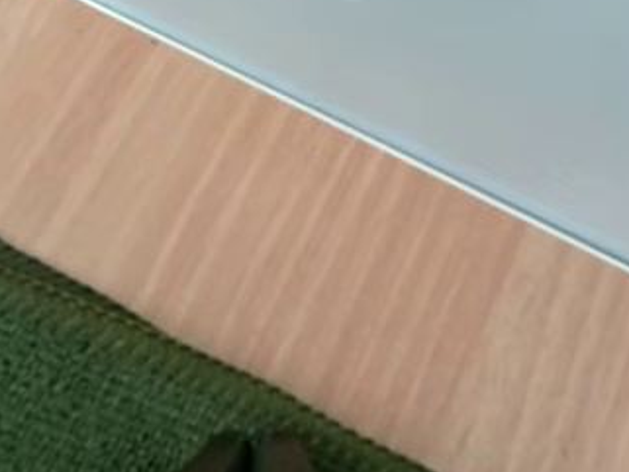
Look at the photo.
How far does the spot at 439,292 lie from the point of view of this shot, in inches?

5.3 in

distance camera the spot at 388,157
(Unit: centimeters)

14.4 cm

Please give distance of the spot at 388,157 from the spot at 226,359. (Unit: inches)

1.9 in

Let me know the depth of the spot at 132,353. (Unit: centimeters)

12.4 cm

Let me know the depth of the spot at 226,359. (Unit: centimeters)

12.9 cm

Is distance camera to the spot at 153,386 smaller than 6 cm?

no

